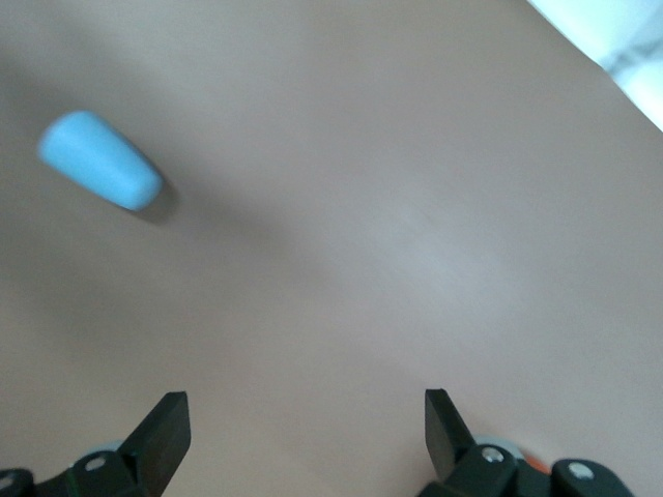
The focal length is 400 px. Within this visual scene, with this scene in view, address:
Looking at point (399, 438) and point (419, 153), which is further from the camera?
point (399, 438)

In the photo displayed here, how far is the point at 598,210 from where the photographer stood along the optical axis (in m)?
0.504

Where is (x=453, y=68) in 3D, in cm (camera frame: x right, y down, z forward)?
(14.6, -22.2, 48.8)

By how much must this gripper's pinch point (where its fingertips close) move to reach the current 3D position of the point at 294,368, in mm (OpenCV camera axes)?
(-41, 95, 363)

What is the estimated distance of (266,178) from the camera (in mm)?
503

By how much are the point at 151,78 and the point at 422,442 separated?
58.3cm

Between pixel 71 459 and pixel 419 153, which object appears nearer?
pixel 419 153

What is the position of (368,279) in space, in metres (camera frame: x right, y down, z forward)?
(0.044, 0.037, 0.515)

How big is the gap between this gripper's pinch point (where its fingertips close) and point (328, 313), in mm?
357

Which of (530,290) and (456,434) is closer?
(456,434)

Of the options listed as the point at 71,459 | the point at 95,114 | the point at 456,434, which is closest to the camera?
the point at 456,434

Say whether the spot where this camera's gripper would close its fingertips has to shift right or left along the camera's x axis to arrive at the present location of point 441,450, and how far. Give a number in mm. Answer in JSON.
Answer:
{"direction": "right", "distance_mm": 45}

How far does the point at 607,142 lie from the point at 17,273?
770mm

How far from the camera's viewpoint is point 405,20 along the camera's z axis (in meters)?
0.483

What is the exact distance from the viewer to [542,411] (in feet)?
1.742

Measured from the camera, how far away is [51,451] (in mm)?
534

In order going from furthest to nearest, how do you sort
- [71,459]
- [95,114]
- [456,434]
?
1. [71,459]
2. [95,114]
3. [456,434]

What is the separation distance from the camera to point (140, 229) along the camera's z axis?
0.509 metres

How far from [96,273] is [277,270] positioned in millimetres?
234

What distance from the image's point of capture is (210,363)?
52.6 centimetres

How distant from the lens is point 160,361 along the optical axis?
20.69 inches

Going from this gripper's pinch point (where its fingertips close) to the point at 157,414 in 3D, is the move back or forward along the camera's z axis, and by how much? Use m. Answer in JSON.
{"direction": "back", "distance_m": 0.034}

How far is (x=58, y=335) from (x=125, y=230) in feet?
0.554

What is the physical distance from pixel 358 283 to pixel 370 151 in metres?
0.166

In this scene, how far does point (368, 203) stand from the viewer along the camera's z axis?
0.506m

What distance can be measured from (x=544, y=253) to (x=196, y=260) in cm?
44.6

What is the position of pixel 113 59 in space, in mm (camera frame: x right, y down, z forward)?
(-268, -232, 483)
